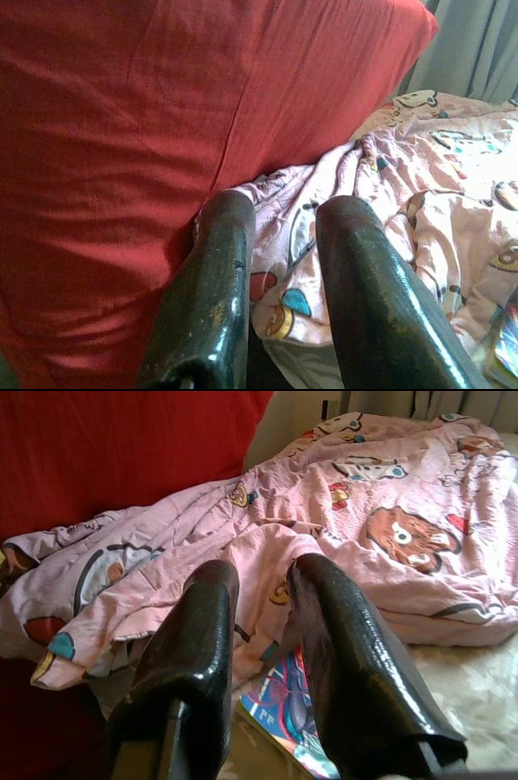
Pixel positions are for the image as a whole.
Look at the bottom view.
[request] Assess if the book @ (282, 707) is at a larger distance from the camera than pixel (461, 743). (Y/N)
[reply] Y
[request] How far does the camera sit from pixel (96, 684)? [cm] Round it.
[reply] 49 cm
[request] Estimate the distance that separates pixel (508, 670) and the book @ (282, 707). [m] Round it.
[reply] 0.33 m
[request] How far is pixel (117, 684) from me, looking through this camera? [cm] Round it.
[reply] 48 cm
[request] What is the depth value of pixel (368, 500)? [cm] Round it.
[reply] 80 cm
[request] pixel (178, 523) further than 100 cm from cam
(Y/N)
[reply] N
